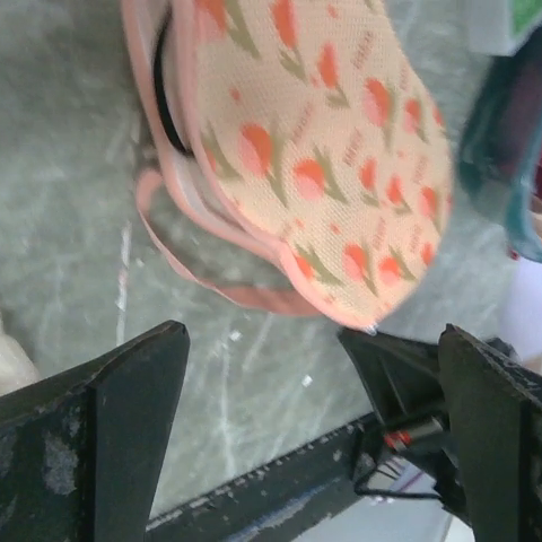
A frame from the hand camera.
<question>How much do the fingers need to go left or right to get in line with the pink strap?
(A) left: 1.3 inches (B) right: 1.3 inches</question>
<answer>A</answer>
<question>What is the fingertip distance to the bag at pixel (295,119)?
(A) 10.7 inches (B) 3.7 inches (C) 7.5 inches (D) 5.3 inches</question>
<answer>D</answer>
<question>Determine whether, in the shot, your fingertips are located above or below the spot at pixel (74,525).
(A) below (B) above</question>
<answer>B</answer>
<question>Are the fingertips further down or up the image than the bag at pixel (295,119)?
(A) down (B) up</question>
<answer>A</answer>
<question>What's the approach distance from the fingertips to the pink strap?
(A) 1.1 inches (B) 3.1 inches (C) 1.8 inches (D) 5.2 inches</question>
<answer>D</answer>
